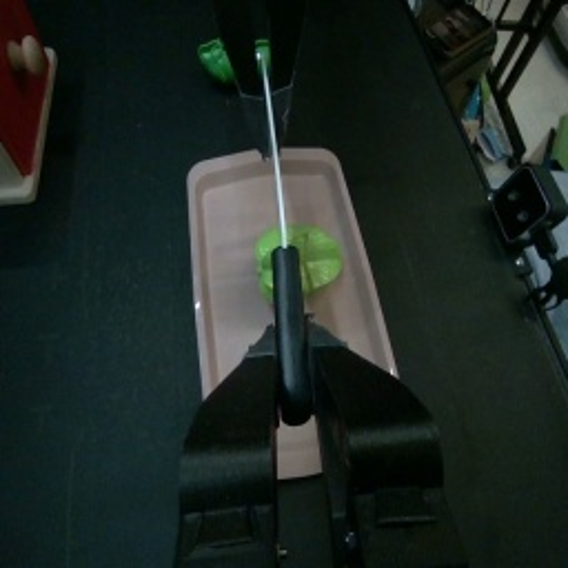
(1) Camera-to-point at (398, 444) range?
(A) 25.6 centimeters (B) 7.3 centimeters (C) 13.7 centimeters
Solution: B
(2) How far back from the lens is the point at (500, 247)?
(A) 19.2 centimeters (B) 32.9 centimeters (C) 56.5 centimeters
Solution: B
(3) Is the point at (373, 225) or is the point at (285, 480) the farther one from the camera?
(A) the point at (285, 480) (B) the point at (373, 225)
Solution: B
(4) distance from the point at (191, 78) to the point at (373, 225)?
(A) 11.0 centimeters (B) 5.5 centimeters (C) 22.2 centimeters
Solution: C
(5) Distance of the point at (362, 311) from the lens?
(A) 29.1 centimeters (B) 57.2 centimeters
Solution: A
